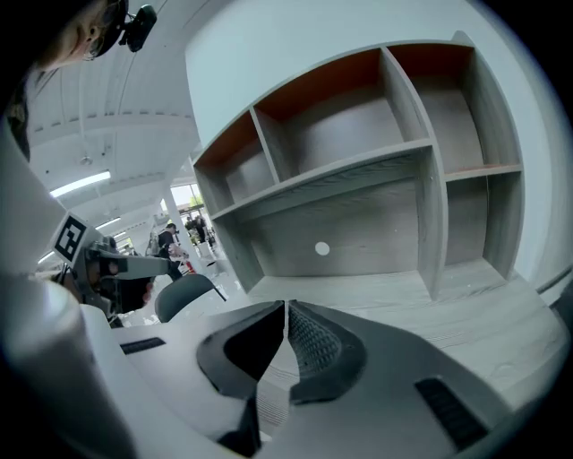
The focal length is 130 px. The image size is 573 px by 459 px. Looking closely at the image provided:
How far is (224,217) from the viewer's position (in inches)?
19.36

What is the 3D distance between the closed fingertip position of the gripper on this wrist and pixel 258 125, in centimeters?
33.1

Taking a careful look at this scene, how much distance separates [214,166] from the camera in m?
0.474

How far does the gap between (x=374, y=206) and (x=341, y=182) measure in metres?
0.112

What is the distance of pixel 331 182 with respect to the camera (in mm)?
336

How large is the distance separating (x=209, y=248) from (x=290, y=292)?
3866mm

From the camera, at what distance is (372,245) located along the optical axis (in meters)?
0.362

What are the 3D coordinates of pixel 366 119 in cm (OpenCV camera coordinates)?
(20.3, -28.7, 25.2)

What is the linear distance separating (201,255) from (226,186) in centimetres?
375.4

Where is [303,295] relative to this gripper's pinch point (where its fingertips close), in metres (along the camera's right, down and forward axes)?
(0.062, 0.152, 0.311)

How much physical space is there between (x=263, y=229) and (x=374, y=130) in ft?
1.569

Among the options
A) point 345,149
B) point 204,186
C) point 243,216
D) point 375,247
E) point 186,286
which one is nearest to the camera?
point 345,149

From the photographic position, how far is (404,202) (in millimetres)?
281

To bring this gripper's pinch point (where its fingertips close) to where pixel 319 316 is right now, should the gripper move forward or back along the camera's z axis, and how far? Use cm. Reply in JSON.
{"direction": "back", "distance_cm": 2.7}

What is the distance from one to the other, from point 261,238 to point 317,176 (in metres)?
0.359

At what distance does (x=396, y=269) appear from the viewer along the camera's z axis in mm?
345

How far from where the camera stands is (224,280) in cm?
250.0

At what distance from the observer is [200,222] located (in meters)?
3.532

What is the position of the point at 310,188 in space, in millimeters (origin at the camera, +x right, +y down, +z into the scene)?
(68, -125, 369)

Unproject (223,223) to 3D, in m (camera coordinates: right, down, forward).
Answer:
(-0.239, -0.035, 0.484)

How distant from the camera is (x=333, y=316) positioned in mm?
78

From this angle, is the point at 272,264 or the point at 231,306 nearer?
the point at 231,306

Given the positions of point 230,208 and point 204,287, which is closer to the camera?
point 230,208

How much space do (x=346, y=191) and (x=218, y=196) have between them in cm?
45.2

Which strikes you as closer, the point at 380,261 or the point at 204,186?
the point at 380,261

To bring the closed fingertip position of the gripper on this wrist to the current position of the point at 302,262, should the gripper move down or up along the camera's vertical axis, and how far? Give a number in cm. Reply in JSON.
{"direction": "down", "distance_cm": 5.8}

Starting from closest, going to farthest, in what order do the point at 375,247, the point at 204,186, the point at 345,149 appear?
the point at 345,149
the point at 375,247
the point at 204,186
